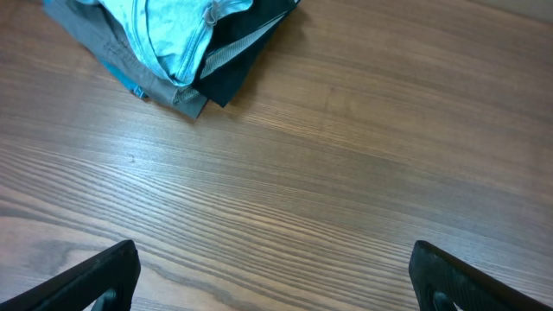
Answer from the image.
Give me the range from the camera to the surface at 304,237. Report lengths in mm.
396 mm
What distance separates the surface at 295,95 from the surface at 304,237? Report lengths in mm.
222 mm
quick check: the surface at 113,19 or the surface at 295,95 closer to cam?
the surface at 113,19
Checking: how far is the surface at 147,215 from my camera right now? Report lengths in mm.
381 mm
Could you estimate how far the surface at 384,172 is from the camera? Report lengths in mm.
436 mm
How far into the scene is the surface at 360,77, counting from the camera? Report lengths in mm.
481 mm
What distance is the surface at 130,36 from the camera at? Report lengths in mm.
320 mm
